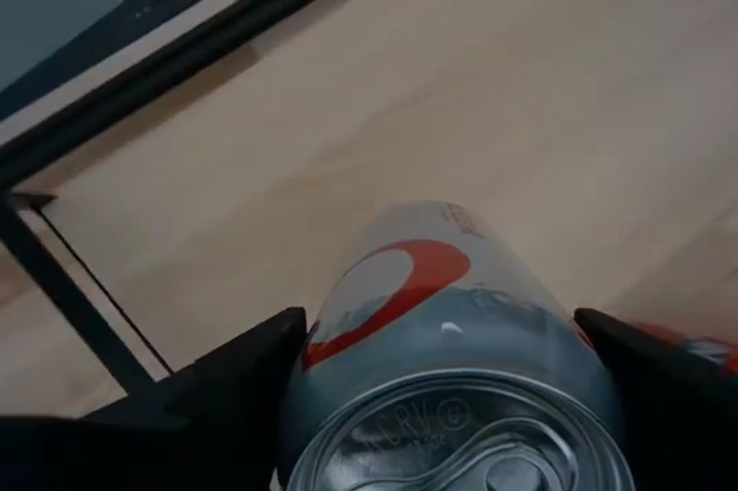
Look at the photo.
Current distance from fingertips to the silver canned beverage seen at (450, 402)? 4.1cm
